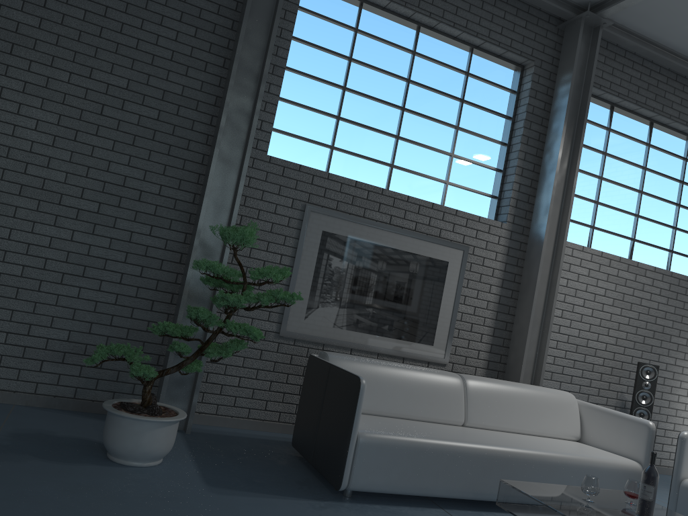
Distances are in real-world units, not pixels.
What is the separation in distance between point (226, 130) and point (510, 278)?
276cm

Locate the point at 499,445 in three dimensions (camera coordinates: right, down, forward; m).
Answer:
(0.93, 1.12, 3.56)

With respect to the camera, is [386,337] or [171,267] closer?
[171,267]

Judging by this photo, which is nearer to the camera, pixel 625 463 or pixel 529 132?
pixel 625 463

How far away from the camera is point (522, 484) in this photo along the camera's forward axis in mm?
3059

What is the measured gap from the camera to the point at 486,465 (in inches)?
137

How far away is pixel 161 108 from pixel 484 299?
3006 mm

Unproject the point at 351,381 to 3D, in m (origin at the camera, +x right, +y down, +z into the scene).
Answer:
(0.04, 0.68, 3.28)

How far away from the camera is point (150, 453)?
3.05 metres

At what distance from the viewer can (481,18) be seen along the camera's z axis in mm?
5118

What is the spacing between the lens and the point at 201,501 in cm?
276

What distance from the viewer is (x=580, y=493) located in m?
3.11

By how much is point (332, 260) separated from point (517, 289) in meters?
1.77

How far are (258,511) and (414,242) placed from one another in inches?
104

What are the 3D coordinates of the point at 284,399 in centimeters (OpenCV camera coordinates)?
(-44, 106, 445)

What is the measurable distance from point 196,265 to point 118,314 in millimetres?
1322

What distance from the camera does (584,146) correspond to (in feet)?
19.0

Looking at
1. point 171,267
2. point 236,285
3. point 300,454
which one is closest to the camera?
point 236,285

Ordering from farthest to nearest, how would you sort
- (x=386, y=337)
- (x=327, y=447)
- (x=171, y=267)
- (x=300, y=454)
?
1. (x=386, y=337)
2. (x=171, y=267)
3. (x=300, y=454)
4. (x=327, y=447)

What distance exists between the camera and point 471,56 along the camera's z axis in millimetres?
5295

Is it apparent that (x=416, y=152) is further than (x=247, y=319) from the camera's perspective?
Yes

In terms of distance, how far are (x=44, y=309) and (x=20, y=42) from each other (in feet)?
5.61

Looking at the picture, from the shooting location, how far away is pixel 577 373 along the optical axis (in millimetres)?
5519
